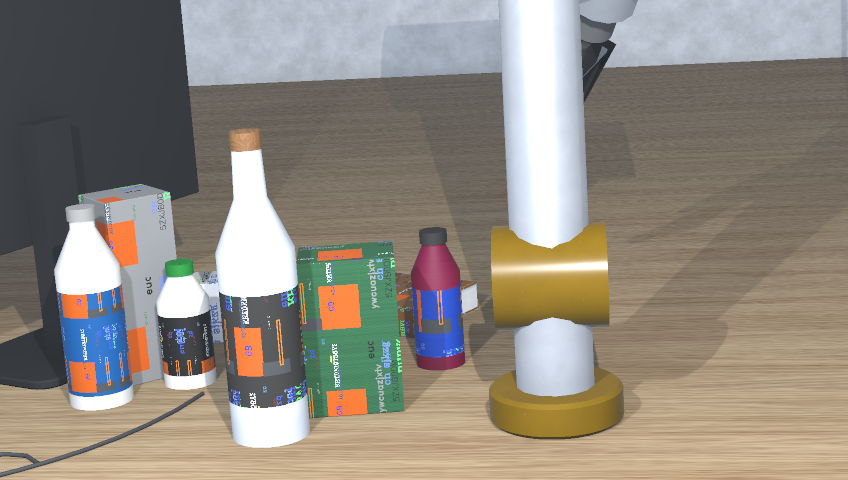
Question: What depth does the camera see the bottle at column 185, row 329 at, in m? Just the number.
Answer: 1.7

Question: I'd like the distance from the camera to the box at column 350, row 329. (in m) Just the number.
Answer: 1.6

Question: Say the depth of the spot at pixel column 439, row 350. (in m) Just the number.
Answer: 1.7

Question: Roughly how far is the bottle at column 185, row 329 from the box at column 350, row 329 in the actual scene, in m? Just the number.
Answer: 0.2

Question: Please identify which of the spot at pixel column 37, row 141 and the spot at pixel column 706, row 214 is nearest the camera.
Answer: spot at pixel column 37, row 141

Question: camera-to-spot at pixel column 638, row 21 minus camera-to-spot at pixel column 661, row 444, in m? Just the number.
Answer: 2.6

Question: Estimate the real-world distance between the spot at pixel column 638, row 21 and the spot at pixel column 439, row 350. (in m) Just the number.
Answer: 2.5

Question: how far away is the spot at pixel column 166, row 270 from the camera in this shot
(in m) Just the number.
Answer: 1.7

